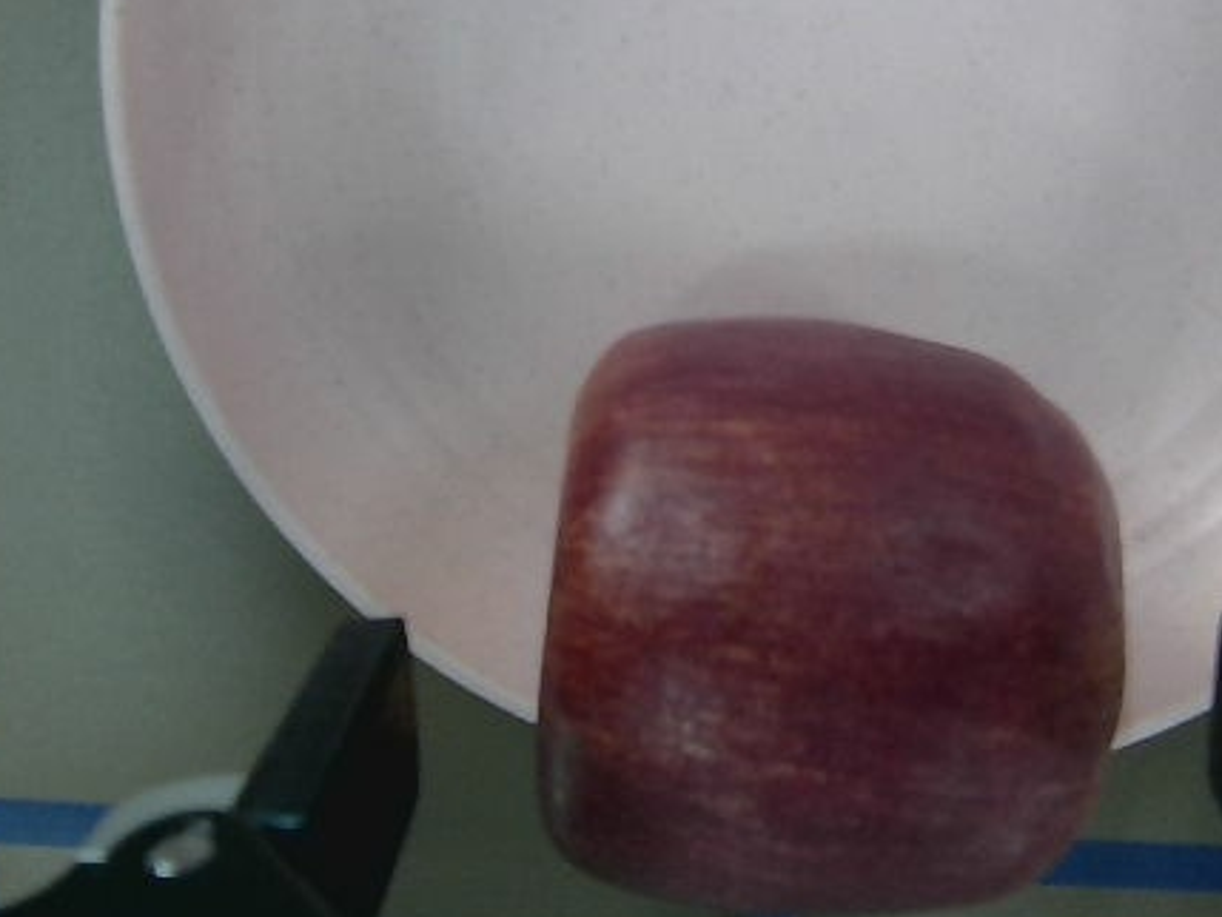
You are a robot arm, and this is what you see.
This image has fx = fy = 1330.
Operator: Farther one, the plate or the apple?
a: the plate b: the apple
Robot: a: the plate
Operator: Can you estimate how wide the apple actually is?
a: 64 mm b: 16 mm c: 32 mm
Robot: a: 64 mm
